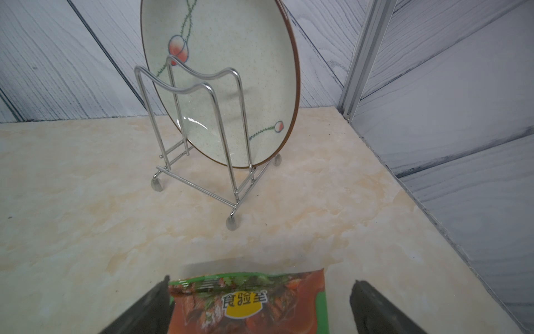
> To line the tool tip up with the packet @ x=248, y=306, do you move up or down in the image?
In the picture, down.
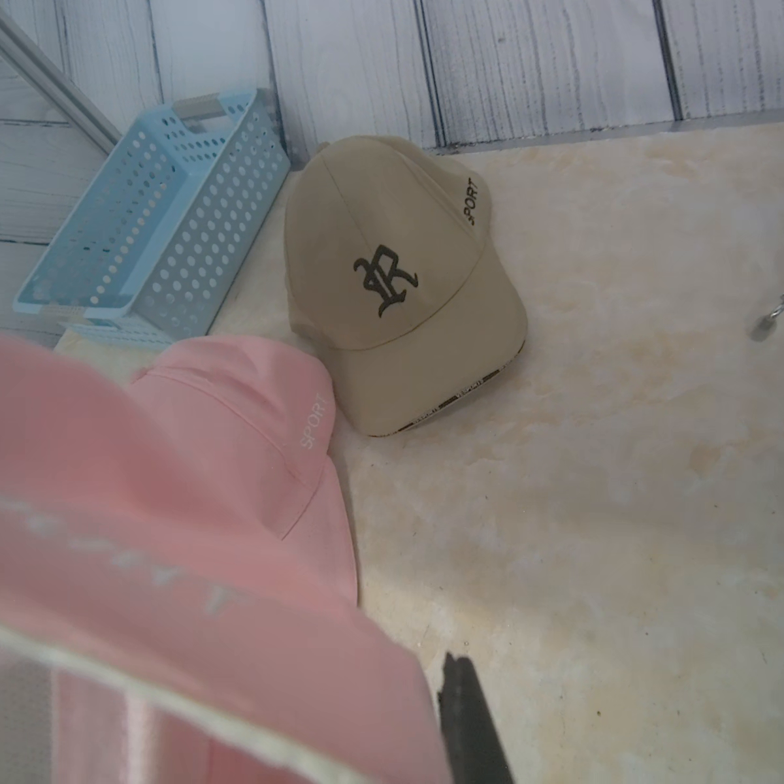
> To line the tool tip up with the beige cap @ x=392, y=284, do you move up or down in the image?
In the picture, up.
